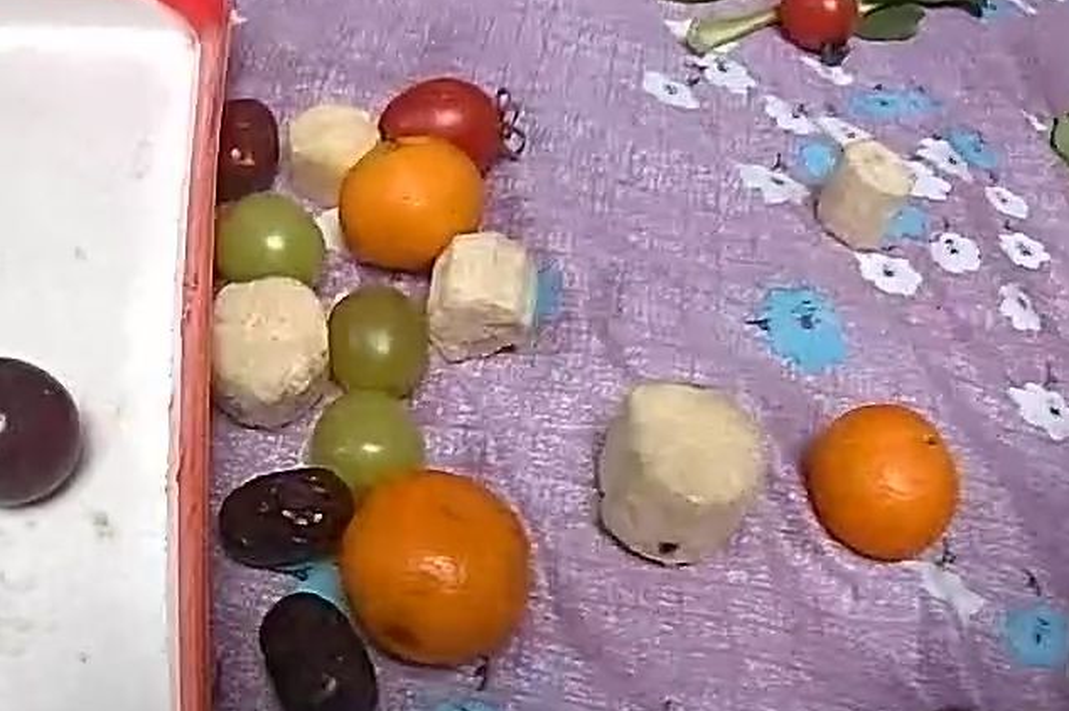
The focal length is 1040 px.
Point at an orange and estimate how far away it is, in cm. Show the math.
Pixel: (877, 469)
Endpoints: (840, 418), (927, 549)
Apparent size = √((927 - 840)² + (549 - 418)²) = 157 px
Actual size ≈ 3.6 cm
Distance = focal length × actual size / apparent size = 1040 × 3.6 / 157 = 23.8 cm
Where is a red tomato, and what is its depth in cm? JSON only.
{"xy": [821, 12], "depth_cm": 36.5}
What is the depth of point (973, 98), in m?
0.390
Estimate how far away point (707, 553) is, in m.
0.224
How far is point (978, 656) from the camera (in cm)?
22.8
